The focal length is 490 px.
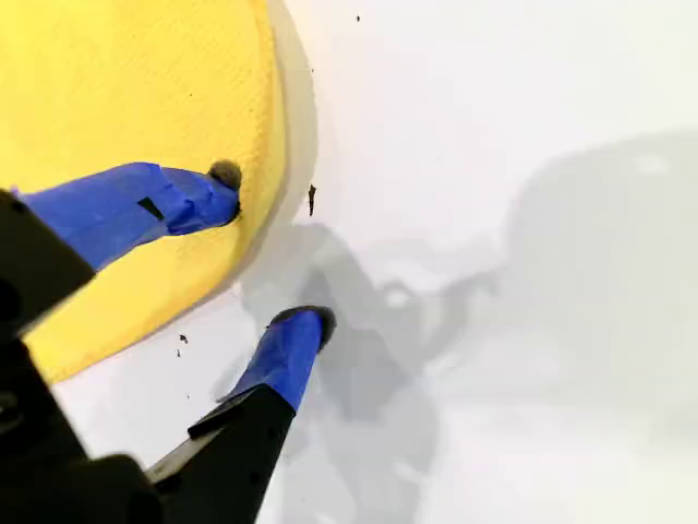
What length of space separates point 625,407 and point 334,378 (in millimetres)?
99

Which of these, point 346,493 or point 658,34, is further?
point 346,493

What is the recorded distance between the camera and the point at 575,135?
0.147 meters

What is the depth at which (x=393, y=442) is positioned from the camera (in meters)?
0.184

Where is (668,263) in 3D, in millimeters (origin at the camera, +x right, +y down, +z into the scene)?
(90, 1, 141)

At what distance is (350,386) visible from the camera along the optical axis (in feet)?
0.618

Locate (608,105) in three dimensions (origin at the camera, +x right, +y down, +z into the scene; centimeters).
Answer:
(7.3, -4.5, 14.2)

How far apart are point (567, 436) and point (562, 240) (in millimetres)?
62

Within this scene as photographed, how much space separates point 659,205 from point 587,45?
5.0 cm

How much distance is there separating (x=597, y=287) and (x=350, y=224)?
0.083 metres

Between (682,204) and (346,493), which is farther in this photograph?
(346,493)

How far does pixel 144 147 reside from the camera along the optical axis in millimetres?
196

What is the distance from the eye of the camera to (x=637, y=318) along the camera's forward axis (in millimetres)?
146

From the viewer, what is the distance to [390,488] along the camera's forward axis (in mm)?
186

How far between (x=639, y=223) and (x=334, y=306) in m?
0.103

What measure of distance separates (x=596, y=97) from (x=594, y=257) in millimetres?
46

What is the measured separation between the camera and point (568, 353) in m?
0.154

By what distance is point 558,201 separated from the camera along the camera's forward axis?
151 mm

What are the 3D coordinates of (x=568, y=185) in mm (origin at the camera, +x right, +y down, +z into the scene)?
(65, -23, 149)

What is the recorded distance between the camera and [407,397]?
0.179 metres
